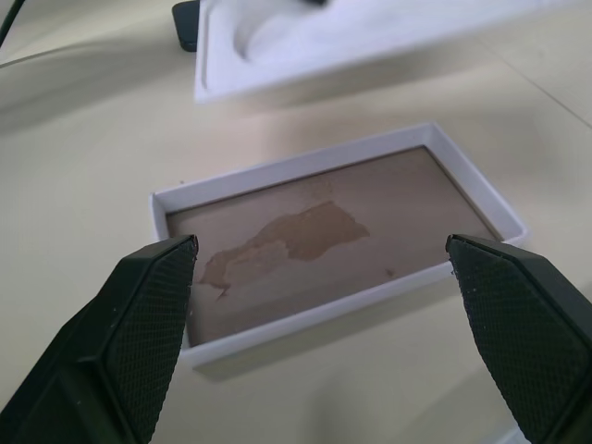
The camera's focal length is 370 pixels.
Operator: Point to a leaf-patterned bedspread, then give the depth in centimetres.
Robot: No leaf-patterned bedspread in view
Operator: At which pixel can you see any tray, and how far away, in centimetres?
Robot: (325, 230), 20.1 cm
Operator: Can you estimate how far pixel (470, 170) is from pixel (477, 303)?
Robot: 15.8 cm
